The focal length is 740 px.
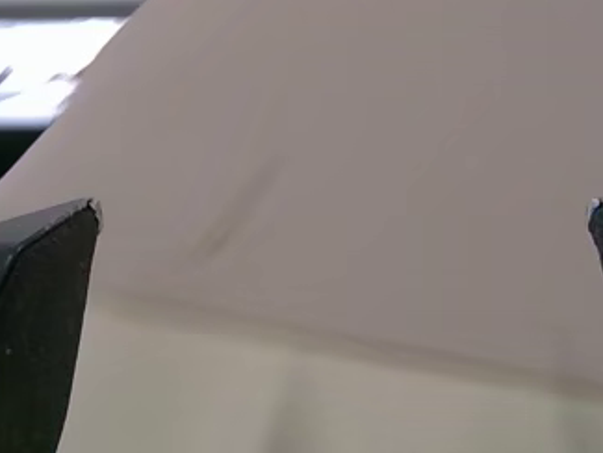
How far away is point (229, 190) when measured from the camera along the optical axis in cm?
30.5

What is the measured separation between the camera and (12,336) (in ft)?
0.236

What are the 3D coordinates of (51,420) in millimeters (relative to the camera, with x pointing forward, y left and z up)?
(81, 28, -21)

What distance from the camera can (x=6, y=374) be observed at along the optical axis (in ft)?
0.231

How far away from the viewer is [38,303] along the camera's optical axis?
7.9 cm

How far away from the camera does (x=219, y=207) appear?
0.298m

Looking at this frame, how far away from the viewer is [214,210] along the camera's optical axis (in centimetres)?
29.6

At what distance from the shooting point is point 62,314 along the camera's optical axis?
87 mm

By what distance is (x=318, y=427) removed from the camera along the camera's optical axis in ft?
0.716

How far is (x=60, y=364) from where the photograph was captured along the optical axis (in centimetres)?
8.6
